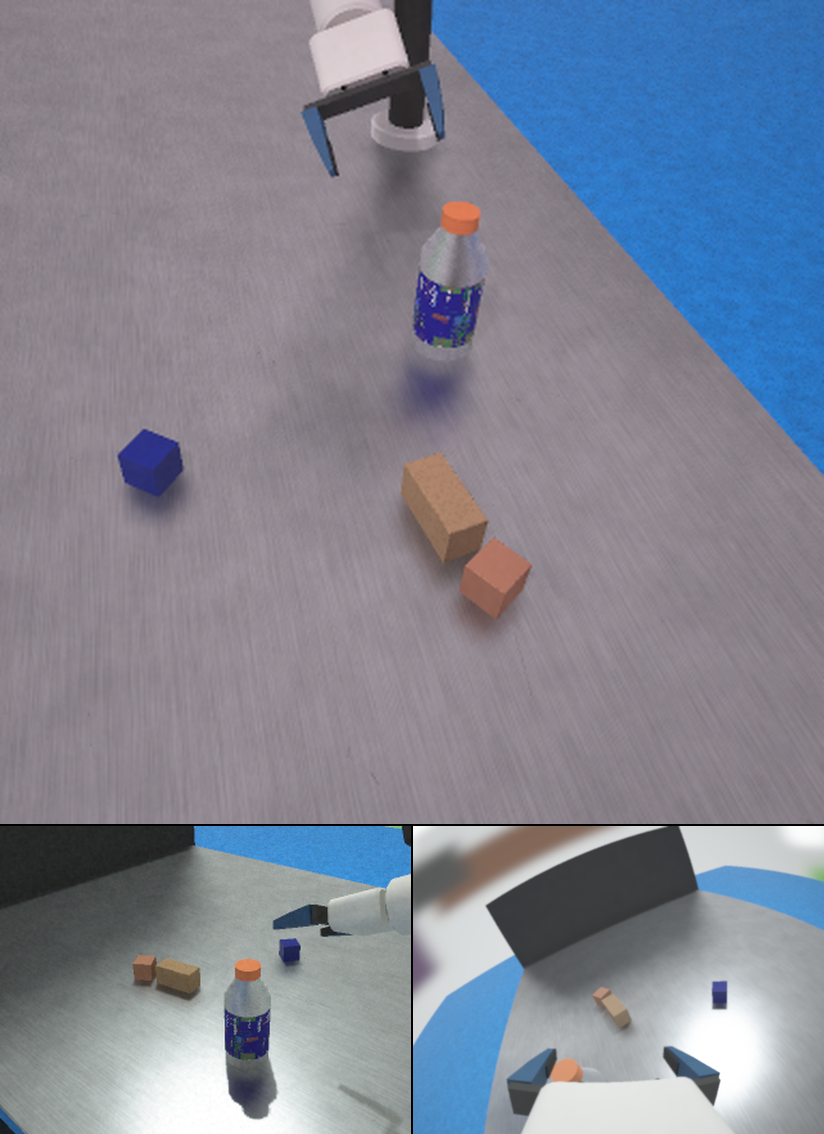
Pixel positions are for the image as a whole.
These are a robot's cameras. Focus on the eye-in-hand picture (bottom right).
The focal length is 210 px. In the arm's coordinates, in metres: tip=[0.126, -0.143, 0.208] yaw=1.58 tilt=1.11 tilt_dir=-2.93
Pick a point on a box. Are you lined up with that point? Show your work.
Box: pixel (616, 1010)
Where the gripper would land if it went straight down: (652, 1117)
Error right in the image: about -0.024 m
Error up in the image: about 0.198 m
Image right, in the arm's axes = (cos(yaw), sin(yaw)) = (cos(1.58), sin(1.58)) = (-0.009, 1.000)
Image up, in the arm's axes = (-sin(yaw), cos(yaw)) = (-1.000, -0.009)
Move = error right * image right + error up * image up = -0.024 * (-0.009, 1.000) + 0.198 * (-1.000, -0.009) = (-0.198, -0.026) m
Goal = tip + move = (0.126, -0.143) + (-0.198, -0.026) = (-0.072, -0.169) m
Length of the move = sqrt((-0.198)^2 + (-0.026)^2) = 0.200 m
Lined up (within 0.02 m)? 0.200 >= 0.02, so no
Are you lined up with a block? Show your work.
Block: pixel (719, 992)
Where the gripper would land if it went straight down: (652, 1117)
Error right in the image: about 0.163 m
Error up in the image: about 0.161 m
Image right, in the arm's axes = (cos(yaw), sin(yaw)) = (cos(1.58), sin(1.58)) = (-0.009, 1.000)
Image up, in the arm's axes = (-sin(yaw), cos(yaw)) = (-1.000, -0.009)
Move = error right * image right + error up * image up = 0.163 * (-0.009, 1.000) + 0.161 * (-1.000, -0.009) = (-0.162, 0.162) m
Goal = tip + move = (0.126, -0.143) + (-0.162, 0.162) = (-0.036, 0.019) m
Length of the move = sqrt((-0.162)^2 + 0.162^2) = 0.229 m
Lined up (within 0.02 m)? 0.229 >= 0.02, so no
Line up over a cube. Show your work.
Cube: pixel (601, 995)
Where the gripper would land if it went straight down: (652, 1117)
Error right in the image: about -0.056 m
Error up in the image: about 0.267 m
Image right, in the arm's axes = (cos(yaw), sin(yaw)) = (cos(1.58), sin(1.58)) = (-0.009, 1.000)
Image up, in the arm's axes = (-sin(yaw), cos(yaw)) = (-1.000, -0.009)
Move = error right * image right + error up * image up = -0.056 * (-0.009, 1.000) + 0.267 * (-1.000, -0.009) = (-0.266, -0.058) m
Goal = tip + move = (0.126, -0.143) + (-0.266, -0.058) = (-0.140, -0.201) m
Length of the move = sqrt((-0.266)^2 + (-0.058)^2) = 0.272 m
Lined up to begin with (within 0.02 m)? 0.272 >= 0.02, so no
